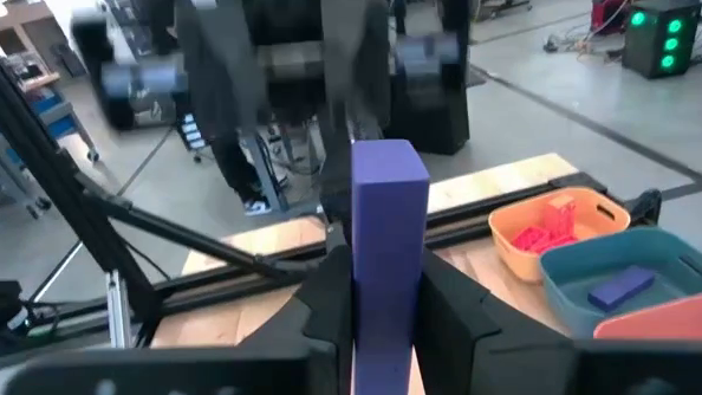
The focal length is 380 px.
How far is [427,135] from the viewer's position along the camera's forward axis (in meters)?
2.540

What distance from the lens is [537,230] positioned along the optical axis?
21.24 inches

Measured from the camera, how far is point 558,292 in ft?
1.326

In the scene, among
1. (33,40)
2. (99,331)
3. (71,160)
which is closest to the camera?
(71,160)

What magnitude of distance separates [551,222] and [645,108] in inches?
107.90

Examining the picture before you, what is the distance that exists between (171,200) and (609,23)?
437.1 cm

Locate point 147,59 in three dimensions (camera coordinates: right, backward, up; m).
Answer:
(-0.104, -0.192, 0.070)

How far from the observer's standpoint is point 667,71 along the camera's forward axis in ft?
9.487

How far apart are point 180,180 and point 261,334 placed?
3.329m

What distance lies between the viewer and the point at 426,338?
0.272 ft

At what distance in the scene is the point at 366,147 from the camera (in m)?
0.095

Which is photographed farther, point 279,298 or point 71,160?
point 279,298

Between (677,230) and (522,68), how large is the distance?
8.548 feet

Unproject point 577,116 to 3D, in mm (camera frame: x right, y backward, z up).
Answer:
(1588, -2678, 568)

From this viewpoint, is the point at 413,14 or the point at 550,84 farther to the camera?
the point at 550,84

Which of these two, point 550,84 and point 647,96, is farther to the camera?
point 550,84

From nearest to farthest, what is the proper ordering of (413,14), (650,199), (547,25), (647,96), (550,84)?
(413,14), (650,199), (647,96), (550,84), (547,25)

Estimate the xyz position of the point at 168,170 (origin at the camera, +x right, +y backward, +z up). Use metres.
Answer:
(-1.609, -3.331, 0.234)

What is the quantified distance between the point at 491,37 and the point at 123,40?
18.038 feet

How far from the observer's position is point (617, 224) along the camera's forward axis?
492 millimetres

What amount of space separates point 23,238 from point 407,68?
3866mm

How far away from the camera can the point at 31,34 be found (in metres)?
4.000

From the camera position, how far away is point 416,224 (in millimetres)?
80
